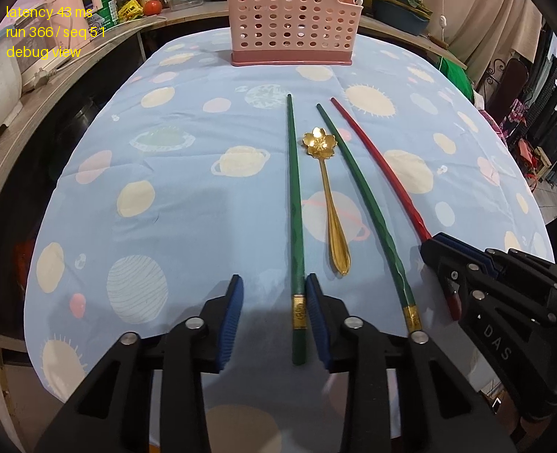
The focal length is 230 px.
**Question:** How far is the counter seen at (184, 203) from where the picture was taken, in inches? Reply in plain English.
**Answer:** Its depth is about 6.0 inches.

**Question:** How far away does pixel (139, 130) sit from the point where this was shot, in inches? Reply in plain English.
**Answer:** Looks like 7.4 inches.

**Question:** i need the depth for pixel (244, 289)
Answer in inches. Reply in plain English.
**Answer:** Close to 5.0 inches.

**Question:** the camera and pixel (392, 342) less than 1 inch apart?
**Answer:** no

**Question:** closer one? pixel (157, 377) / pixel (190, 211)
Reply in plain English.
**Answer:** Pixel (157, 377).

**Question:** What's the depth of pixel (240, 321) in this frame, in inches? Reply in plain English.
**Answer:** It's roughly 4.7 inches from the lens.

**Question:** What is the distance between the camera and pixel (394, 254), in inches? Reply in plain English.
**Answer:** Close to 5.4 inches.

